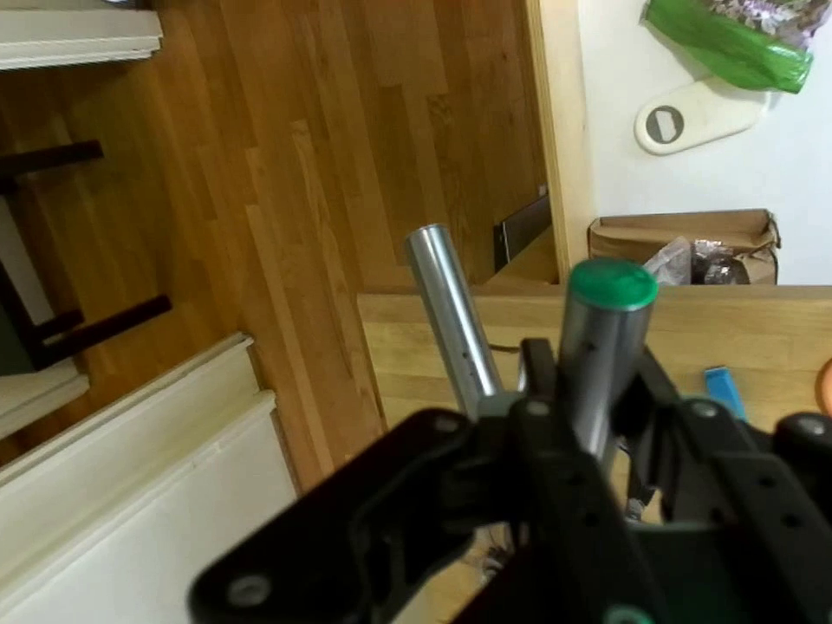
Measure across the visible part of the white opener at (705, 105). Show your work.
True span ≈ 5.0 cm
Opposite edges: (697, 81), (716, 139)
Apparent span = √((716 - 697)² + (139 - 81)²) = 61 px
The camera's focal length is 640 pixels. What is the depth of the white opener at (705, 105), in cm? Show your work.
Distance = focal length · true span / apparent span = 640 · 5.0 / 61 = 52.5 cm
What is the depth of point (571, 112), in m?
0.529
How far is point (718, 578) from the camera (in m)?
0.086
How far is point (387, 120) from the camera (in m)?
1.491
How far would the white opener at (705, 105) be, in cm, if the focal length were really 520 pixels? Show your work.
Distance = focal length · true span / apparent span = 520 · 5.0 / 61 = 42.6 cm
